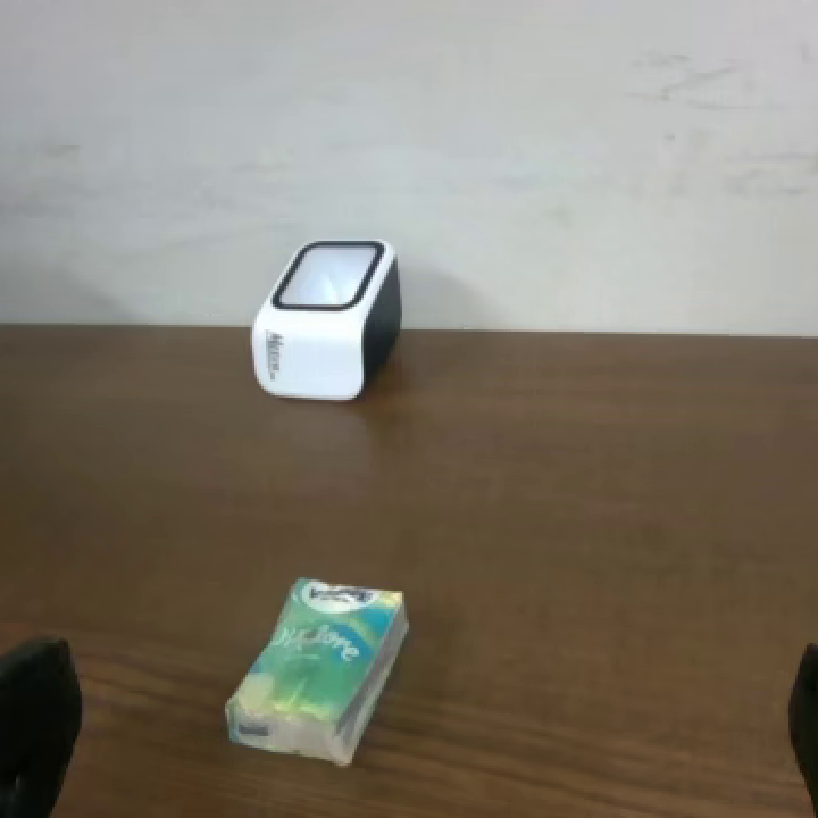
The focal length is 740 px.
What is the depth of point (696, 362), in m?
0.559
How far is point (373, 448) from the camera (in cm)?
49.0
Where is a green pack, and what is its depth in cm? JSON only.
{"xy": [298, 707], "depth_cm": 27.6}
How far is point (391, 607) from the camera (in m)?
0.317
